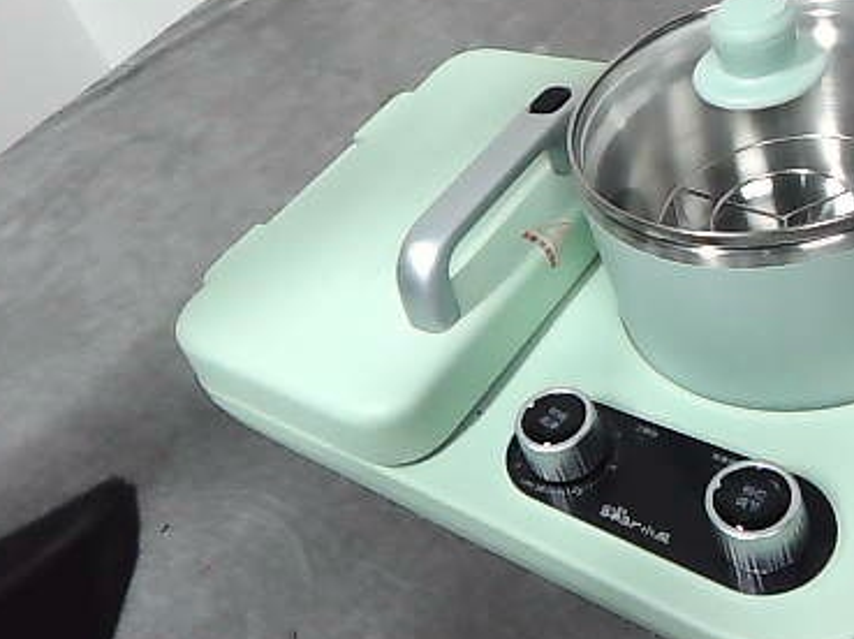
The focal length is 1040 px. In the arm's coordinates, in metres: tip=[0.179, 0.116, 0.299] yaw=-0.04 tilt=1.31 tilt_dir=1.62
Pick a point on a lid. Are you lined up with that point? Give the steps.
Lid: at (781, 116)
Going straight down, the gripper lands: below the picture
Gap right in the picture ≈ 0.067 m
Gap up in the picture ≈ 0.265 m
Picture right, in the arm's axes = (cos(yaw), sin(yaw)) = (cos(-0.04), sin(-0.04)) = (0.999, -0.040)
Picture up, in the arm's axes = (-sin(yaw), cos(yaw)) = (0.040, 0.999)
Move = gap right × picture right + gap up × picture up = 0.067 × (0.999, -0.040) + 0.265 × (0.040, 0.999) = (0.078, 0.262) m
Goal = tip + move = (0.179, 0.116) + (0.078, 0.262) = (0.257, 0.378) m
Length of the move = √(0.078² + 0.262²) = 0.273 m
Lined up (within 0.02 m)? 0.273 ≥ 0.02, so no
